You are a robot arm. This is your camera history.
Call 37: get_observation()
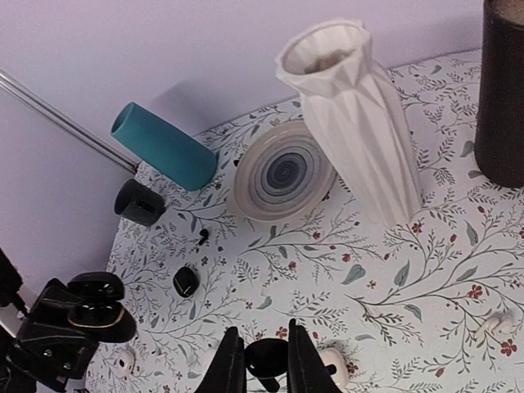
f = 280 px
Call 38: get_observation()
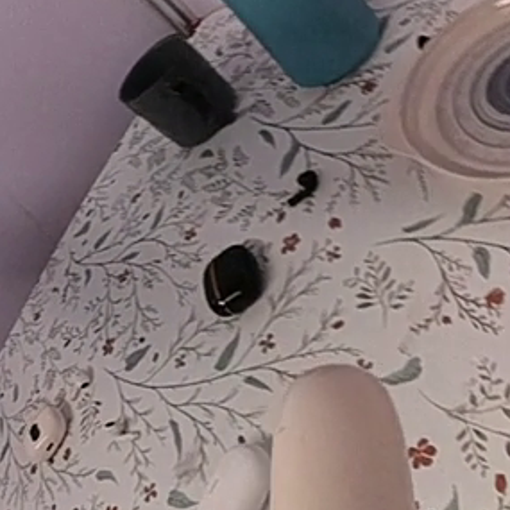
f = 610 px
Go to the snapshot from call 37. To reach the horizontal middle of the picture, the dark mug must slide right.
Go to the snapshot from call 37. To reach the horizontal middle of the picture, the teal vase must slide right.
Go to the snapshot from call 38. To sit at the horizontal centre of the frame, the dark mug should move right.
